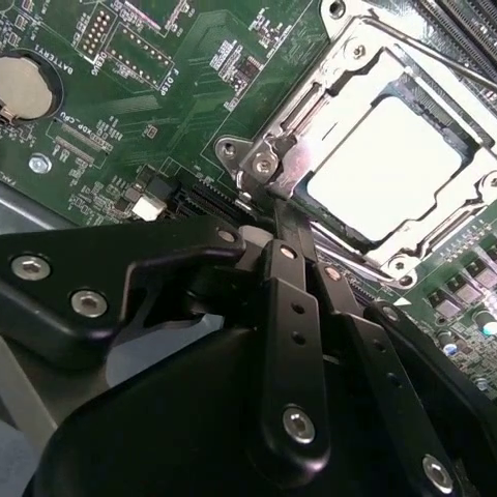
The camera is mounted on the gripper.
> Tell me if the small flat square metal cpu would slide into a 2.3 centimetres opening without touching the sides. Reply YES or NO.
NO.
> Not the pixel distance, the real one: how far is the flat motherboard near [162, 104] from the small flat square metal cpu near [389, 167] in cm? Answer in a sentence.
Going straight from the flat motherboard to the small flat square metal cpu covers 8.3 centimetres.
